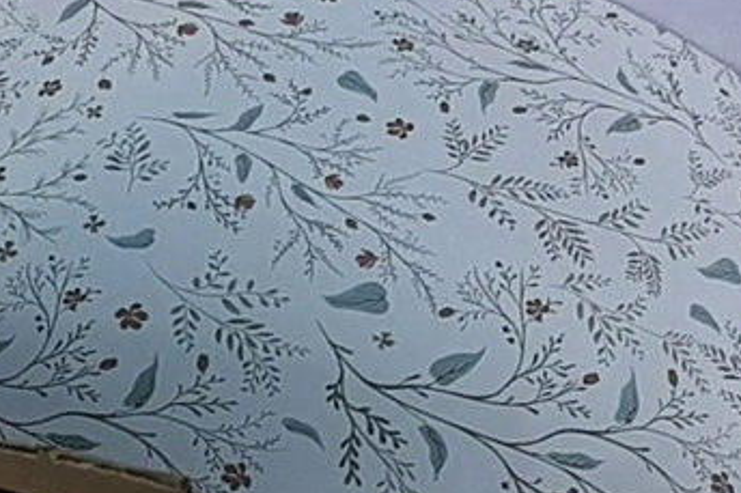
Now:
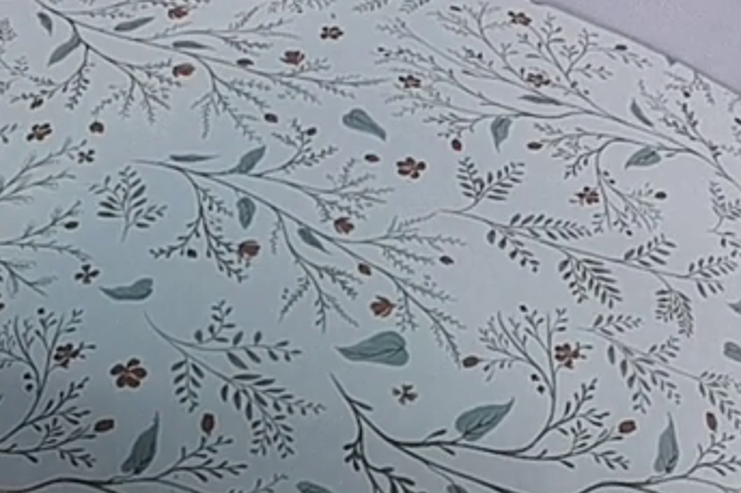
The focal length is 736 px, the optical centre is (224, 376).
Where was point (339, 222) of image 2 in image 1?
[329, 179]
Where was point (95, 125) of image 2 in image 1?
[103, 82]
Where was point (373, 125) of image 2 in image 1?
[366, 87]
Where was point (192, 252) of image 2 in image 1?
[192, 205]
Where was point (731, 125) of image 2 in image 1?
[715, 96]
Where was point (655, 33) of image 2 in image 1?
[648, 3]
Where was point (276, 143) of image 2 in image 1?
[274, 102]
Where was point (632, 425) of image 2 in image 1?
[595, 377]
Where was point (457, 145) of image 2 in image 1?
[445, 107]
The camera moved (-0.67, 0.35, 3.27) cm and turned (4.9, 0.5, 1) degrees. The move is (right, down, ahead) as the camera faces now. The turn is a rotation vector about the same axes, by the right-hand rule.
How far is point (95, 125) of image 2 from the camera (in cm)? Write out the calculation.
Match in image 1: (103, 82)
Lens distortion: too large to triangulate
Depth ≈ 44.8 cm
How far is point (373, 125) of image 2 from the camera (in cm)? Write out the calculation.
Match in image 1: (366, 87)
Lens distortion: too large to triangulate
Depth ≈ 42.4 cm
